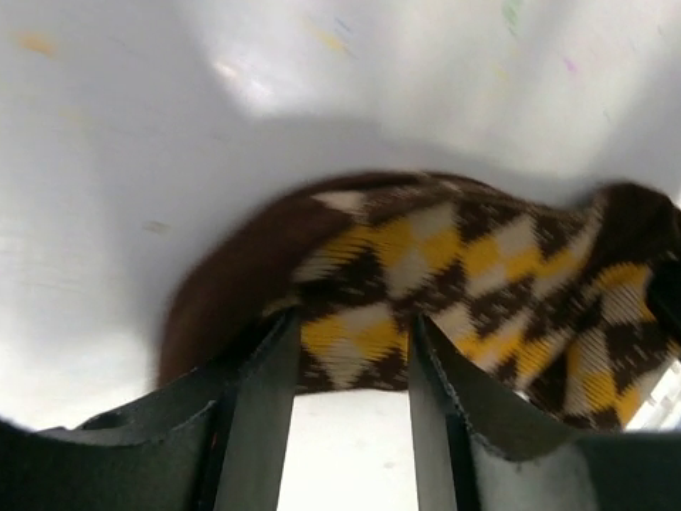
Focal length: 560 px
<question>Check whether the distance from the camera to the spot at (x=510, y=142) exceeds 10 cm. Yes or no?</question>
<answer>Yes</answer>
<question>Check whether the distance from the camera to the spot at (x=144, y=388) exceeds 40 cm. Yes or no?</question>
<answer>No</answer>
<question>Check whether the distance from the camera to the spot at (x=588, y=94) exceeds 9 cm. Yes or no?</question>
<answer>Yes</answer>
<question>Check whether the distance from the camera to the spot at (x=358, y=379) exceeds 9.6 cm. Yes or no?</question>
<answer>Yes</answer>
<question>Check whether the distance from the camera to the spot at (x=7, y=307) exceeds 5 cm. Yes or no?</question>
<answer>Yes</answer>
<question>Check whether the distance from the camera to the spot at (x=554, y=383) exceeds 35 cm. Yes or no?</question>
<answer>No</answer>
